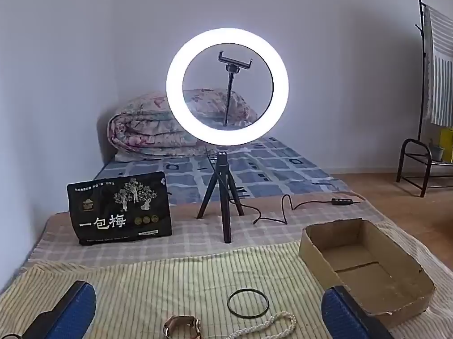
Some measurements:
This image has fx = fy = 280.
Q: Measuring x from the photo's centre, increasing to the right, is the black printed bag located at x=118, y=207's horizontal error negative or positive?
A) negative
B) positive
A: A)
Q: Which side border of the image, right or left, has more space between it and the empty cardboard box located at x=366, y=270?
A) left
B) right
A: A)
